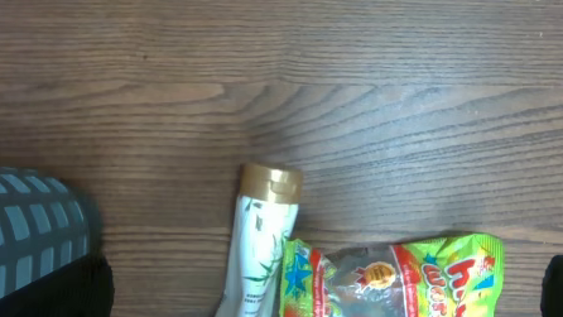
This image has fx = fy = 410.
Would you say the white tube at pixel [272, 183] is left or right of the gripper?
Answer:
left
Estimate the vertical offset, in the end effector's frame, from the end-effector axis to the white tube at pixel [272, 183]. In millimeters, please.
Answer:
down by 95
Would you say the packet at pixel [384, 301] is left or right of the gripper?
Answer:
right
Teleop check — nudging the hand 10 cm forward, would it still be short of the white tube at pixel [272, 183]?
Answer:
yes
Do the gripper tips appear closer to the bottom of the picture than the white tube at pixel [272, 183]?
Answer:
yes
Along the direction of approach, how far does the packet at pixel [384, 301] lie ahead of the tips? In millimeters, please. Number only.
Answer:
148
